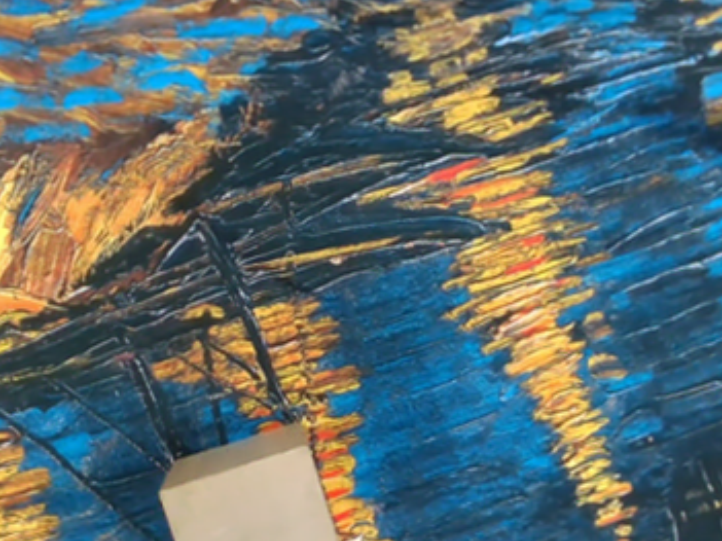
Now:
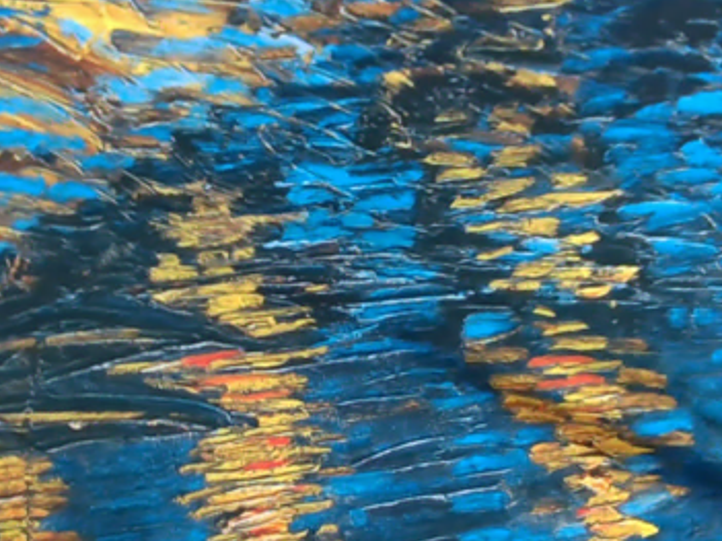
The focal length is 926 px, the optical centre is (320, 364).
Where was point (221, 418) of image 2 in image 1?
[474, 228]
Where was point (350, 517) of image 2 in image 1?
[613, 301]
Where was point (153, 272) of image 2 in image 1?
[386, 94]
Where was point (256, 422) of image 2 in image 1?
[508, 226]
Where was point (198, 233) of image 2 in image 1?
[428, 44]
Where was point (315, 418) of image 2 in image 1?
[565, 211]
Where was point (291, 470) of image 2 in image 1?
[550, 266]
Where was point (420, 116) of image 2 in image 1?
out of view
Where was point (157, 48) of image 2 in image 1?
out of view
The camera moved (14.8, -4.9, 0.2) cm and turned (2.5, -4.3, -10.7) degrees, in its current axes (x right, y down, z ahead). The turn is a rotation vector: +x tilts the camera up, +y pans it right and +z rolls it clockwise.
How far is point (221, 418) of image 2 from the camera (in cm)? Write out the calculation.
Same point in image 1: (474, 228)
Lens distortion: small
Without the rotation = (474, 228) rotated by (-2.5, 4.3, 10.7) degrees = (564, 305)
Disparity in x = 564 - 221 = 343 px
Pixels from centre = 564 - 320 = 244 px
Depth = (focal length * move right - pixels from centre * move ahead) / disparity = (926 * 14.8 - 244 * 0.2) / 343 = (13704.8 - 48.8) / 343 = 13656 / 343 = 39.8 cm
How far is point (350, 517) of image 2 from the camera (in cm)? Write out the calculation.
Same point in image 1: (613, 301)
Lens distortion: small
Without the rotation = (613, 301) rotated by (-2.5, 4.3, 10.7) degrees = (694, 404)
Disparity in x = 694 - 350 = 344 px
Pixels from centre = 694 - 320 = 374 px
Depth = (focal length * move right - pixels from centre * move ahead) / disparity = (926 * 14.8 - 374 * 0.2) / 344 = (13704.8 - 74.8) / 344 = 13630 / 344 = 39.6 cm
